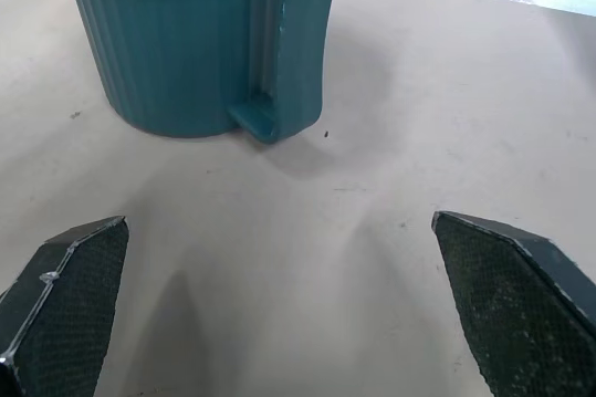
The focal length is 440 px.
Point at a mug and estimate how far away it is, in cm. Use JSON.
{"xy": [202, 20], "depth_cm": 12.2}
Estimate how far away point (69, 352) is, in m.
0.067
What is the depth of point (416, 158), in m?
0.151
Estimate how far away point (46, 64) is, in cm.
18.8
